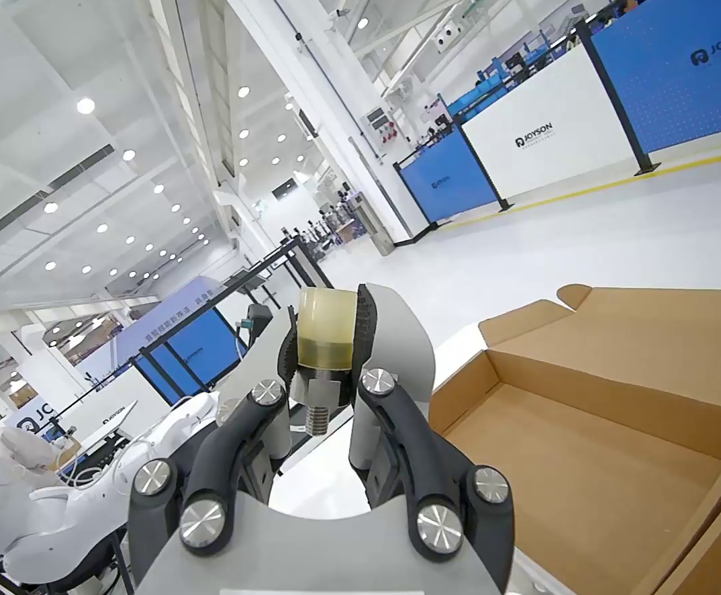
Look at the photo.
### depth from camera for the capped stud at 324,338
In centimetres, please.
I'd estimate 11.3 cm.

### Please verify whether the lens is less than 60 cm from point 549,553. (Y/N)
Y

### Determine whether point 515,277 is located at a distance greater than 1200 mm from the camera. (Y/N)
Y

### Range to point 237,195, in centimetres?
Estimated at 528.9 cm.

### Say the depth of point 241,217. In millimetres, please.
Maybe 5265 mm.

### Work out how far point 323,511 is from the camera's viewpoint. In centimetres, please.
Depth: 50.6 cm.

